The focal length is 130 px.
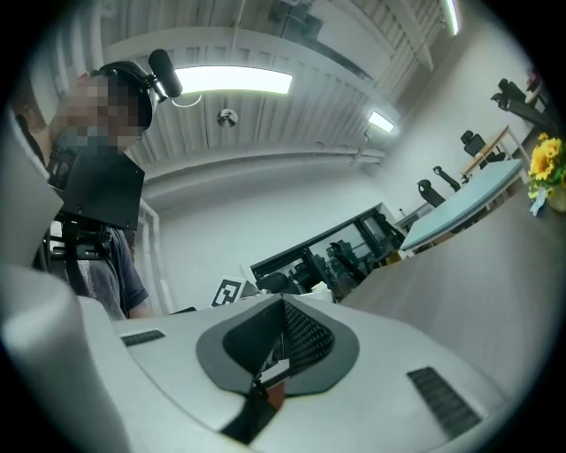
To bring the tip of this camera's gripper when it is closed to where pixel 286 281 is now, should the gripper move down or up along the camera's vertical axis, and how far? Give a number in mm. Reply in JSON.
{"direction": "down", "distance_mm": 498}

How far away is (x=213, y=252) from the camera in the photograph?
1391 mm

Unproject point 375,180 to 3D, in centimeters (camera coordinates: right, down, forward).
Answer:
(270.1, -128.9, 327.3)

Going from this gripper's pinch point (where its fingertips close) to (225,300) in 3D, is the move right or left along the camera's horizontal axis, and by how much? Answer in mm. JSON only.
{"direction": "left", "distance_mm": 76}

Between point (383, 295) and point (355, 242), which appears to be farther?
point (355, 242)

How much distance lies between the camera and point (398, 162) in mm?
2628

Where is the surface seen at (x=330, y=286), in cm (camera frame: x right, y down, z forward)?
(73.6, 92.6, 184.2)

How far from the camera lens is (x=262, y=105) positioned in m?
1.36

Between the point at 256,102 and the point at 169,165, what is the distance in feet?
4.14

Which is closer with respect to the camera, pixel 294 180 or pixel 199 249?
pixel 199 249

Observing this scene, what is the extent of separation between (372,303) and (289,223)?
4.799 feet

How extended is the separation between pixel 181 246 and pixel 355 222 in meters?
3.13

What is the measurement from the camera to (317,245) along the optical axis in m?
2.13

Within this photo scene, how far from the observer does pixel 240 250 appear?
1.48 meters

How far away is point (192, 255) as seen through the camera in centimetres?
130.9

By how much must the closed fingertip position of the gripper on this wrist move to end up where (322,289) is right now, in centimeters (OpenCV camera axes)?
(22.8, 29.9, 55.8)

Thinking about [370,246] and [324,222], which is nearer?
[324,222]

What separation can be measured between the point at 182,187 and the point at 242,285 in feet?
5.13

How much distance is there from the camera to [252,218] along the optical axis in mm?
1745

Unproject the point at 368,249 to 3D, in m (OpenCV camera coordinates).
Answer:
(1.797, 0.502, 2.458)

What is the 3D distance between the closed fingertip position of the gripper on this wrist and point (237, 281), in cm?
11.2

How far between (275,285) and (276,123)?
6.922 feet

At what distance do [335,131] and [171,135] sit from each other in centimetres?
274.9

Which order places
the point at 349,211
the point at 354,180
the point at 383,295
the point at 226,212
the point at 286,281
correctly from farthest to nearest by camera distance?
the point at 354,180, the point at 349,211, the point at 226,212, the point at 286,281, the point at 383,295

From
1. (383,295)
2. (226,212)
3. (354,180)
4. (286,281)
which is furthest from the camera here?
(354,180)

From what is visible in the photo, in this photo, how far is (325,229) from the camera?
1955mm

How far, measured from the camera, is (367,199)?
2718 millimetres
